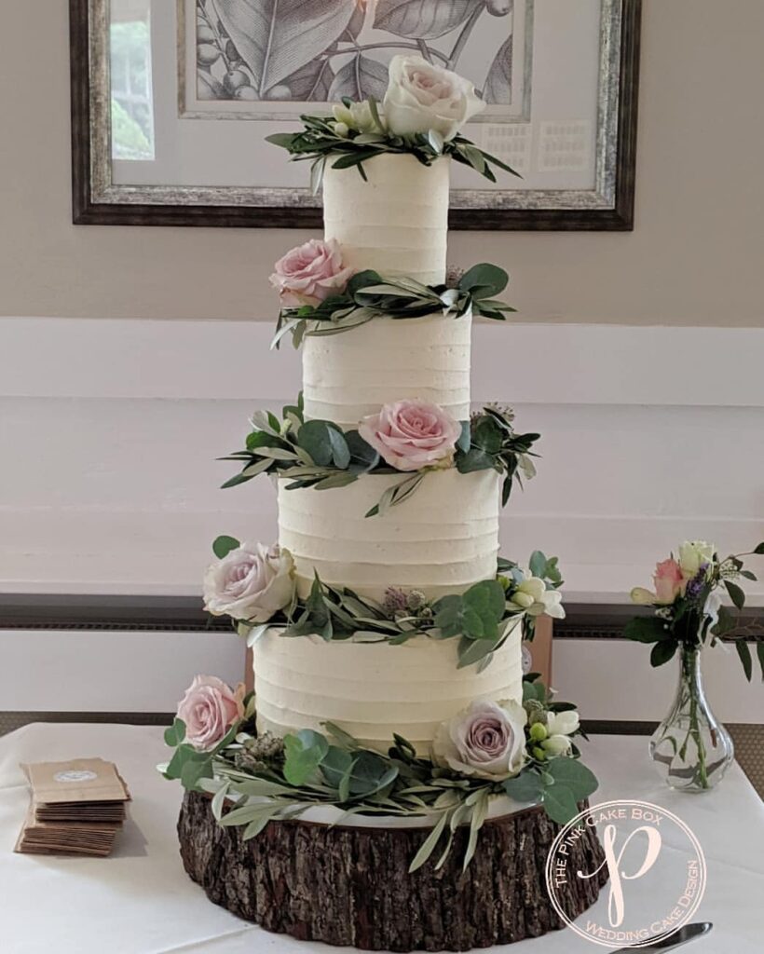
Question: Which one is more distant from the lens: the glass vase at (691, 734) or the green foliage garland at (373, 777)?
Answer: The glass vase.

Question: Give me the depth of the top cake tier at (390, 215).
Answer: 5.0 ft.

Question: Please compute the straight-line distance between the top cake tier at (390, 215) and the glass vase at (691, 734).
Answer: 2.2 ft.

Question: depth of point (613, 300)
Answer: 6.8 ft.

